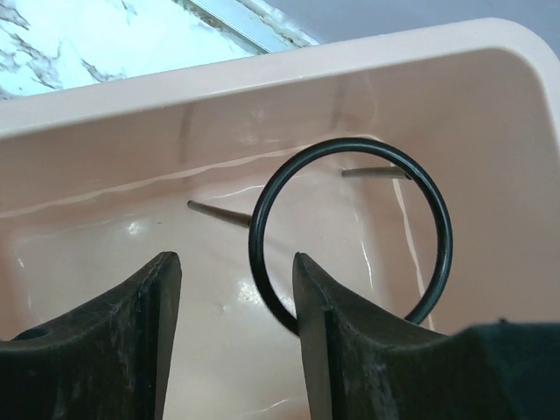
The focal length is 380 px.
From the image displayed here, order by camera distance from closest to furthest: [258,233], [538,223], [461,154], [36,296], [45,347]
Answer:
[45,347], [258,233], [538,223], [461,154], [36,296]

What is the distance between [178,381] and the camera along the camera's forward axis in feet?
0.802

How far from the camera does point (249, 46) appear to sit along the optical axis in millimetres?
273

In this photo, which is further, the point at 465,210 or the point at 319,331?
the point at 465,210

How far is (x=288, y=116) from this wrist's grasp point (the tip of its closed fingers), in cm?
6.3

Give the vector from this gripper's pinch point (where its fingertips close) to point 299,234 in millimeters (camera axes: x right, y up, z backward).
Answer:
(31, 2, -119)

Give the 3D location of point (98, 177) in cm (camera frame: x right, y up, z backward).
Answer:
(-8.7, 1.6, -17.4)

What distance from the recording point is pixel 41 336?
0.216ft

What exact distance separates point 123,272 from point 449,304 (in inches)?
7.91

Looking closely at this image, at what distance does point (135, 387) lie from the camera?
0.088 meters

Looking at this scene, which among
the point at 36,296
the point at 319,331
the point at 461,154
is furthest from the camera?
the point at 36,296

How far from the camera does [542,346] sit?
34mm

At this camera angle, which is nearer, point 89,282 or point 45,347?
point 45,347

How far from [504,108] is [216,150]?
4.80 inches

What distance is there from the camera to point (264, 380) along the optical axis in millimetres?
258

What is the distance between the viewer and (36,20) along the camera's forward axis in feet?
0.779

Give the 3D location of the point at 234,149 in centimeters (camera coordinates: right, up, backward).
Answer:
(-2.4, 3.1, -19.2)

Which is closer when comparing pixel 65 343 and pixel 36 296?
pixel 65 343

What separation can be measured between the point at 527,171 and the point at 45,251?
261 mm

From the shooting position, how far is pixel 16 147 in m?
0.111

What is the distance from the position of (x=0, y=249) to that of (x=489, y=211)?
26.9cm

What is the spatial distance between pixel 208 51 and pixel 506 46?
0.189 meters

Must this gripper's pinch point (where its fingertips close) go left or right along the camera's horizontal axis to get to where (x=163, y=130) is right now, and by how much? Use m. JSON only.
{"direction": "left", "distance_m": 0.025}

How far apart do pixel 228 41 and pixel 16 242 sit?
197 mm

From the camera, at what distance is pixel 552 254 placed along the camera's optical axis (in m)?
0.159

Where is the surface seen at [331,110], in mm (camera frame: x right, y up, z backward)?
(21, 42, -163)

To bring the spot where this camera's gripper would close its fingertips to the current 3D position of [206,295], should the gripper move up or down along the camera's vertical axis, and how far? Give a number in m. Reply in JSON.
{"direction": "down", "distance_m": 0.037}
